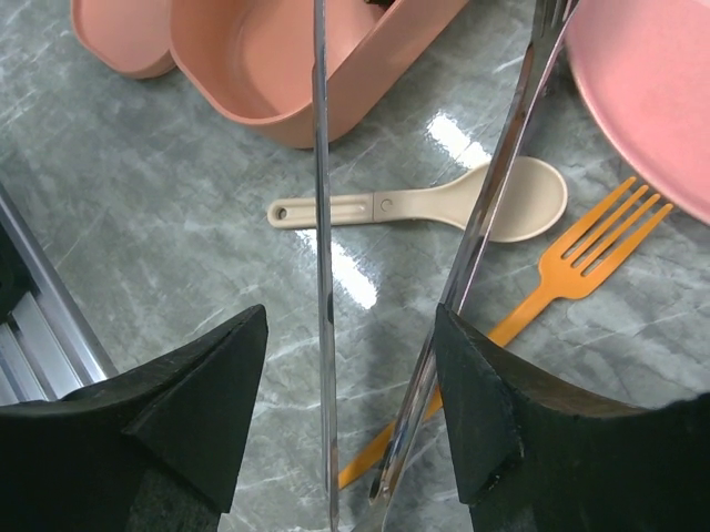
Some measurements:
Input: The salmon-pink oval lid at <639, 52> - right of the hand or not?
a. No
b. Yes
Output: b. Yes
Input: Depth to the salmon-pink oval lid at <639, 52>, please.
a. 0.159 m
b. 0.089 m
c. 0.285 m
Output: a. 0.159 m
